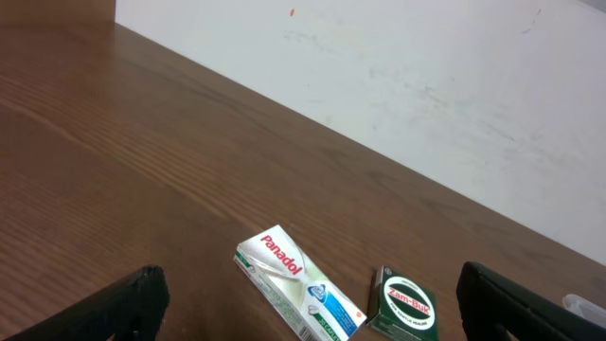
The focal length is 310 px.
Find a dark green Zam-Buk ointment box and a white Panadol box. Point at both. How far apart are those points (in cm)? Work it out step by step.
Dark green Zam-Buk ointment box: pixel (402, 317), depth ≈ 28.1 cm
White Panadol box: pixel (323, 316), depth ≈ 24.5 cm
Gap in the image plane ≈ 7.7 cm
Depth gap = 28.1 - 24.5 = 3.6 cm
Total distance = √(gap in the image plane² + depth gap²) = √(7.7² + 3.6²) = 8.5 cm
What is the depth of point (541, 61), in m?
0.486
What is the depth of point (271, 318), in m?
0.259
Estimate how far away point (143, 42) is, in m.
0.620
